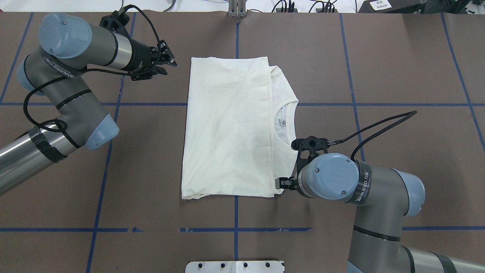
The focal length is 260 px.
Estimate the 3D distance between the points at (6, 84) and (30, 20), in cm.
29.3
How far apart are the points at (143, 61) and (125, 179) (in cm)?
38.0
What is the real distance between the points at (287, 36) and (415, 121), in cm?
53.5
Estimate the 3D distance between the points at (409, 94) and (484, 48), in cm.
37.5
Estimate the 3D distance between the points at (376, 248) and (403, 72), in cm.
75.1
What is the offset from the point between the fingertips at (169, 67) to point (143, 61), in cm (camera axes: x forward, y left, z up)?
-14.8, 1.9, -2.4
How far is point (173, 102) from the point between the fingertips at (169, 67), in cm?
16.2
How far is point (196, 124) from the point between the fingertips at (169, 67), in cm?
19.4
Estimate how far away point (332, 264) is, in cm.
72.9
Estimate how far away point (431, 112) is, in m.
0.896
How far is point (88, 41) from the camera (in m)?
0.477
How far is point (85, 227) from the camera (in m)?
0.757
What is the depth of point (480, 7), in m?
1.197
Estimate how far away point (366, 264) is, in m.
0.433
